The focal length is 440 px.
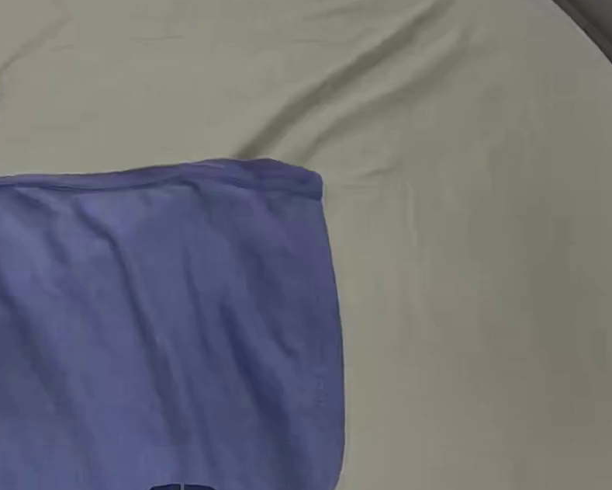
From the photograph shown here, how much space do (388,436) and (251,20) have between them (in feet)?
1.43

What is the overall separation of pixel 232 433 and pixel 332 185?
18.3cm

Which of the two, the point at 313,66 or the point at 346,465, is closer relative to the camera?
the point at 346,465

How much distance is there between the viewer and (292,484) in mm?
193

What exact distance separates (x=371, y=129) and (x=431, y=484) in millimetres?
267

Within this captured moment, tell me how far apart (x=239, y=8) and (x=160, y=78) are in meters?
0.17

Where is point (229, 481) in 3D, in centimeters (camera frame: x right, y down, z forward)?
(-3.1, 11.1, 18.7)

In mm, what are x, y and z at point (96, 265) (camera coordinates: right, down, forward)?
(-122, 11, 238)

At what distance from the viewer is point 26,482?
0.532 ft

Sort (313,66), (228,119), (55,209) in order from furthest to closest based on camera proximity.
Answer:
(313,66)
(228,119)
(55,209)

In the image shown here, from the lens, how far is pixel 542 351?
267mm

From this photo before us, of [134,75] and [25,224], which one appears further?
[134,75]

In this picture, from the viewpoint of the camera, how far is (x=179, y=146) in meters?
0.32

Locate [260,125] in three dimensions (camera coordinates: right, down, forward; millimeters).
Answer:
(-33, -94, 342)

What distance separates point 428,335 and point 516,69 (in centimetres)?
41.4

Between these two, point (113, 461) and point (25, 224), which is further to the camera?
point (25, 224)

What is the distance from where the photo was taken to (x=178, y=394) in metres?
0.20

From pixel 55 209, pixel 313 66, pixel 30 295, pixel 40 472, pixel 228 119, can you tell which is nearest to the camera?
pixel 40 472

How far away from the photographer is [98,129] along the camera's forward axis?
1.043ft

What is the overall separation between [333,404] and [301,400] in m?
0.02

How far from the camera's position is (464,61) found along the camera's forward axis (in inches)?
18.86

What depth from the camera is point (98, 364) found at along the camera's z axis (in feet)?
0.67

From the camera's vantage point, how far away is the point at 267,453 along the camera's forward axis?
19.9 centimetres
